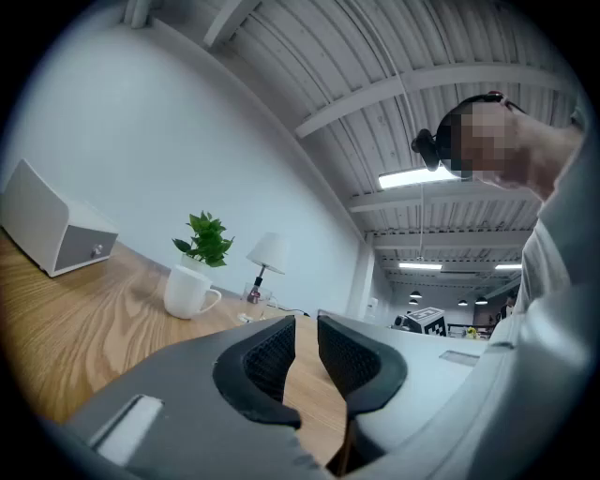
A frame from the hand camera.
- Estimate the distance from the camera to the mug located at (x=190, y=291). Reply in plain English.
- Looking through the camera, the mug located at (x=190, y=291) is about 19.4 cm away.
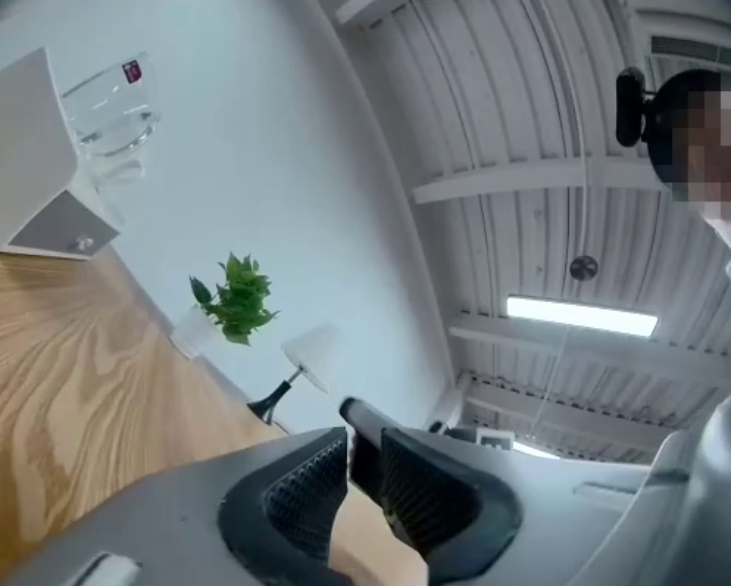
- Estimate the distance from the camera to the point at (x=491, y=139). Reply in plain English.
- Looking through the camera, the point at (x=491, y=139) is about 146.4 cm away.
